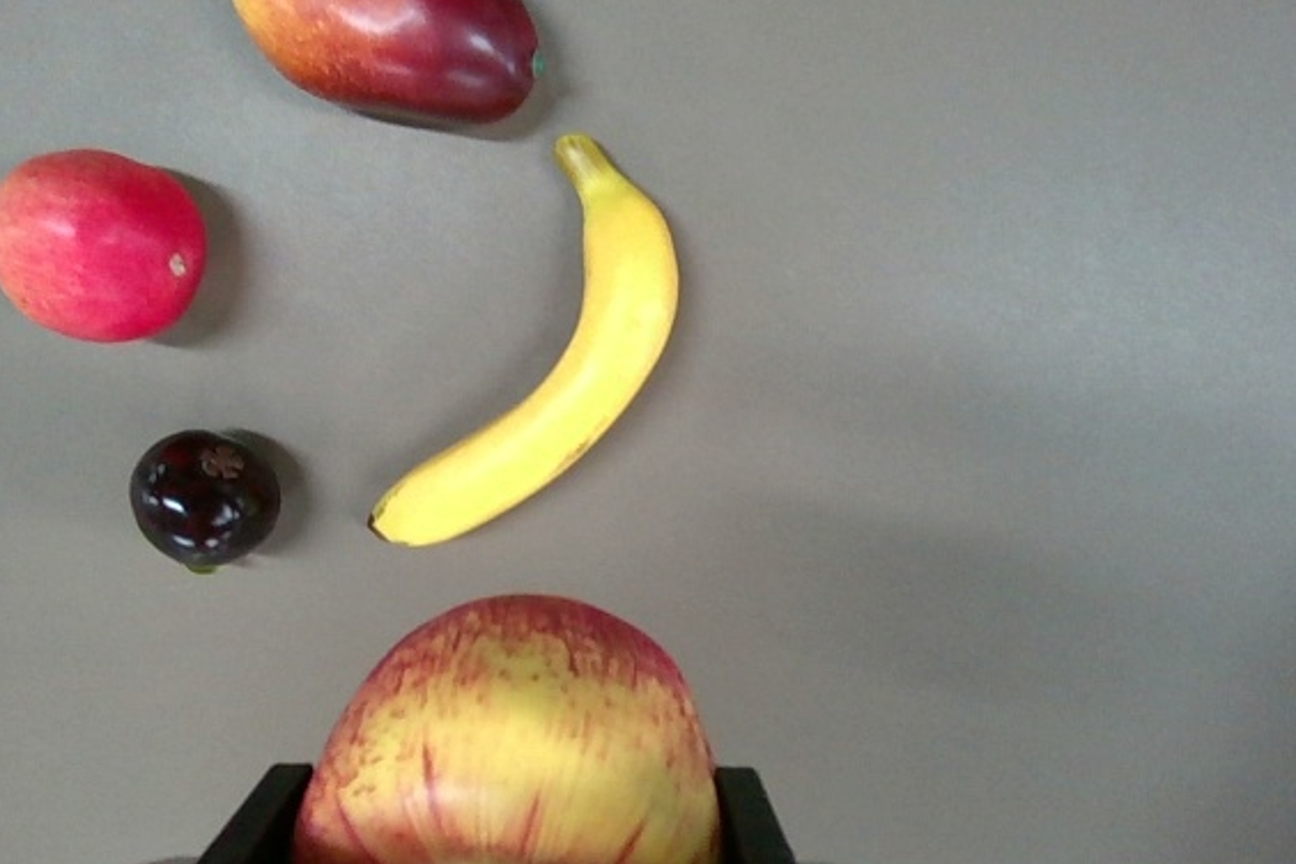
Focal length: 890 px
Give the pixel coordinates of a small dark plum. (205, 497)
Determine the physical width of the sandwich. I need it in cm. sandwich not visible
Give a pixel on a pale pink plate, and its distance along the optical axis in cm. not in frame
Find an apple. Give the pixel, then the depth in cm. (504, 782), 12.4 cm
